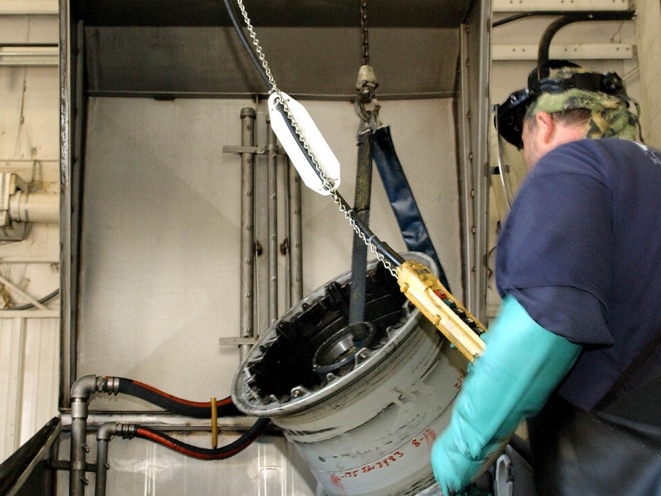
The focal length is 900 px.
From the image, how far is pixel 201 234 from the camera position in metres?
3.52

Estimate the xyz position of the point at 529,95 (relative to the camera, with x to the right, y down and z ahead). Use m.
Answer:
(0.43, -0.34, 2.03)

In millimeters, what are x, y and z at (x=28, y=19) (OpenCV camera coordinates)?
(-1474, -1115, 4250)

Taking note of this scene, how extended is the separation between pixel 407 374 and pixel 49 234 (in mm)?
2285

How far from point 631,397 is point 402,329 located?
0.91 m

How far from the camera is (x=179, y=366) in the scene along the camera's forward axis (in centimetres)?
339

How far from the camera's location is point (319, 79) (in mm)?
3619

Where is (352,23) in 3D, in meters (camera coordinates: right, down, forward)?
(0.08, -0.85, 3.41)

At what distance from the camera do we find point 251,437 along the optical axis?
125 inches

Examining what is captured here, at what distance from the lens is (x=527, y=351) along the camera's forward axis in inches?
54.7

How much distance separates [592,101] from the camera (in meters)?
1.83

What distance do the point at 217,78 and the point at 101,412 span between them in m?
1.38

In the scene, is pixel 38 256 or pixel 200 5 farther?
pixel 38 256

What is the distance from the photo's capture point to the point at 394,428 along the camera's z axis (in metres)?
2.36

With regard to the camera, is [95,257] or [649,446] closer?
[649,446]

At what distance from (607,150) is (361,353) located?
3.44ft

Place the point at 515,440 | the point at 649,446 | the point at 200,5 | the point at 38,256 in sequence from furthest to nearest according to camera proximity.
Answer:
the point at 38,256, the point at 200,5, the point at 515,440, the point at 649,446

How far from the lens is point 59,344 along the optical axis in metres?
3.29

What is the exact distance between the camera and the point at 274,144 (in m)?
3.58

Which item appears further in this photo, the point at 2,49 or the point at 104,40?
the point at 2,49

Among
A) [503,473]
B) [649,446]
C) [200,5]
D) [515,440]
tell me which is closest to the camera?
[649,446]

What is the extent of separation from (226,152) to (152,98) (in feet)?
1.23

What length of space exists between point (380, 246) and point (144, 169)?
1667mm
